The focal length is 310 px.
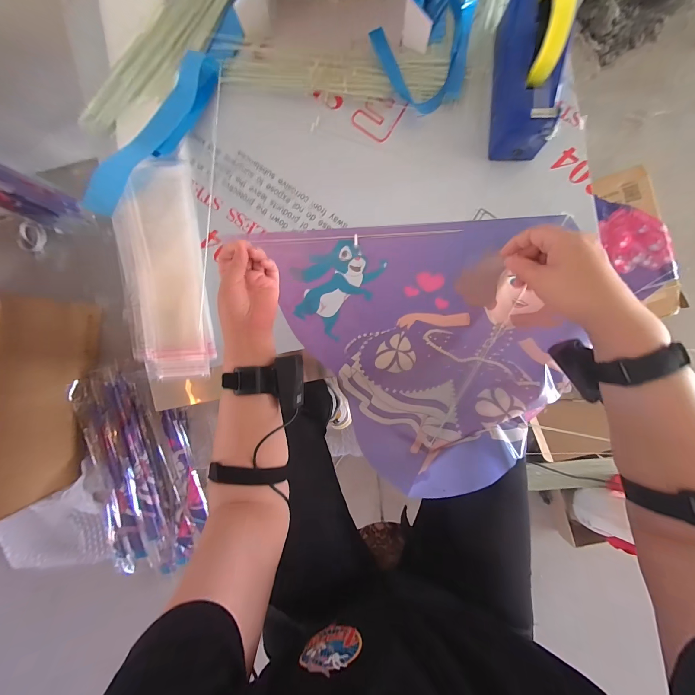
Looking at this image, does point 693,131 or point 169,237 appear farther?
point 693,131

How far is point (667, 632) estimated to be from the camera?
0.788 ft

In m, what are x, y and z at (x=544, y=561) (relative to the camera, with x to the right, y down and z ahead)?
(0.571, 0.620, 0.890)

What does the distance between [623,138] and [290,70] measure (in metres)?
0.996

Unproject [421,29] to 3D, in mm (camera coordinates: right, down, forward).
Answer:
(108, -462, 446)

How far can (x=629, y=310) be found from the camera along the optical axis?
277 millimetres

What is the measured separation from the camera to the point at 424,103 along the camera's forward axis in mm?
488

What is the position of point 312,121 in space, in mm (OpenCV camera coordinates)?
(-58, -375, 509)

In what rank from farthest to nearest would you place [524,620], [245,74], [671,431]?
[245,74] → [524,620] → [671,431]

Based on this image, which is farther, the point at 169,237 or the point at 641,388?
the point at 169,237

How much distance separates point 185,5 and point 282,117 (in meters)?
0.216

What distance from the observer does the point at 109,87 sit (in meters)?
0.490

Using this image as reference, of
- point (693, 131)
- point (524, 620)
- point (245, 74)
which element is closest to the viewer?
point (524, 620)

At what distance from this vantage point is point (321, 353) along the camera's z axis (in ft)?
1.706

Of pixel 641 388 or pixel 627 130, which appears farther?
pixel 627 130

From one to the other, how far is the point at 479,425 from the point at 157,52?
0.766 m

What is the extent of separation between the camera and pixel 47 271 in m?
1.040

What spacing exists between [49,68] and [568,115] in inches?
49.86

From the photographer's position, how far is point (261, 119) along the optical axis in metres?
0.512

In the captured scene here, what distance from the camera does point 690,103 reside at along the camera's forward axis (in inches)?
34.38

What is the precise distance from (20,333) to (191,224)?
611 millimetres

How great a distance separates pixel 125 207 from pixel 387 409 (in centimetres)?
53.5

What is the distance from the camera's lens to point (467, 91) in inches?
19.02
